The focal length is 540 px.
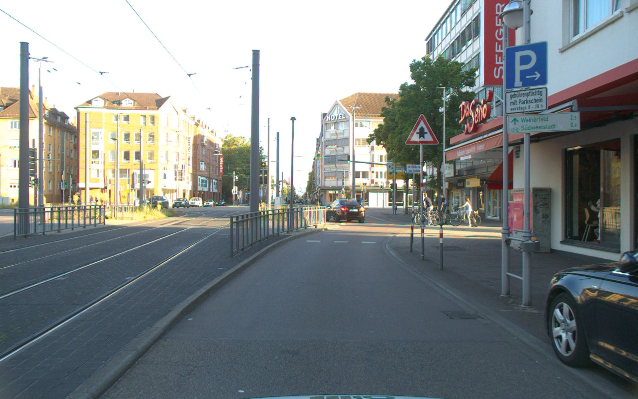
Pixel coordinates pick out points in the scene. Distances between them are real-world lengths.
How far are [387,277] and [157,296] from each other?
470 centimetres

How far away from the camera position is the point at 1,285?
8.66 metres

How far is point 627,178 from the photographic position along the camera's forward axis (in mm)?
11348

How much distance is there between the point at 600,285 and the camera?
15.0 ft

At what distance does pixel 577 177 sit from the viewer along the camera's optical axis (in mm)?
14229

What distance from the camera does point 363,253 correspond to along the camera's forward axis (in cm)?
1566

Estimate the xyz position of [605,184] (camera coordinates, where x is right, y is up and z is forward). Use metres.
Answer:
(6.46, 0.27, 12.30)

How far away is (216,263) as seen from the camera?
11730 millimetres

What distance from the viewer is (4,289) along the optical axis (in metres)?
8.36

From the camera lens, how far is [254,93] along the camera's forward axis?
19.4 m

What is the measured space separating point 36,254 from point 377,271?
338 inches

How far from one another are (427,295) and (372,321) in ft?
6.81

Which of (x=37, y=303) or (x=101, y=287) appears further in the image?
(x=101, y=287)

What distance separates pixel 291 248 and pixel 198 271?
20.6 ft

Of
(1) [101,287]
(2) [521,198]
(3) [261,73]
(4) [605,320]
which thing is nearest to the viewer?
(4) [605,320]

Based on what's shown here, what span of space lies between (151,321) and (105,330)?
531 millimetres

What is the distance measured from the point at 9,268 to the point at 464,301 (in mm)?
9176

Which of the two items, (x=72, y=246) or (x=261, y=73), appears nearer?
(x=72, y=246)

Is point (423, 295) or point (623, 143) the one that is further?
point (623, 143)

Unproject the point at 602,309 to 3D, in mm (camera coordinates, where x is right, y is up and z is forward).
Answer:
(2325, -898, 4481)

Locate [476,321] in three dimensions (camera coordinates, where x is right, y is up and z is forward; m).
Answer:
(1.98, -1.55, 7.01)

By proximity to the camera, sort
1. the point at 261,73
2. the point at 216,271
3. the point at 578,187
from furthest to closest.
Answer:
the point at 261,73 > the point at 578,187 > the point at 216,271

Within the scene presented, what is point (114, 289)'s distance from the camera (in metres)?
8.58
